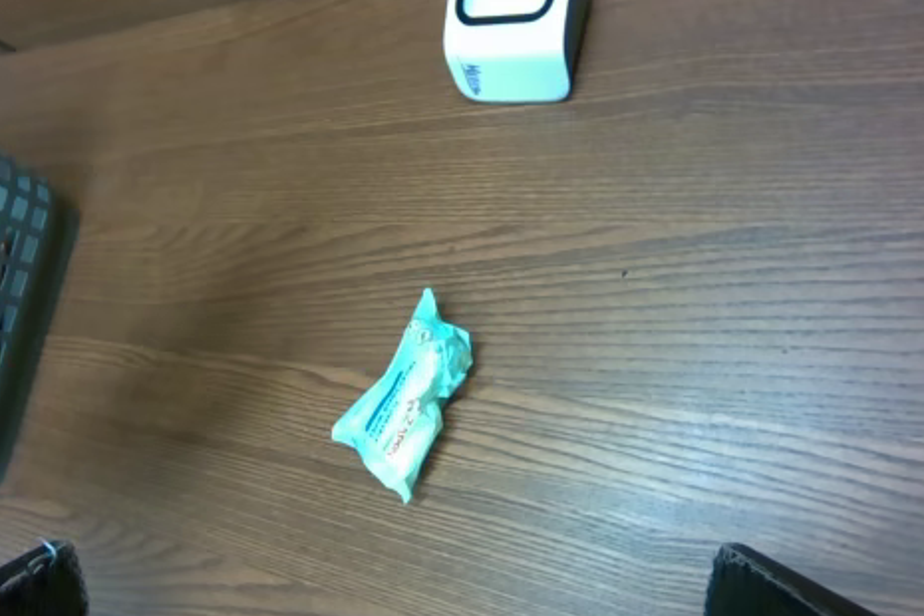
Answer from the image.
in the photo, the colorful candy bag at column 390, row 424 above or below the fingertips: Above.
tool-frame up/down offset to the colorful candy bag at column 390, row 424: Down 16 centimetres.
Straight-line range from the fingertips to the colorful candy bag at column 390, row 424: 35 centimetres.
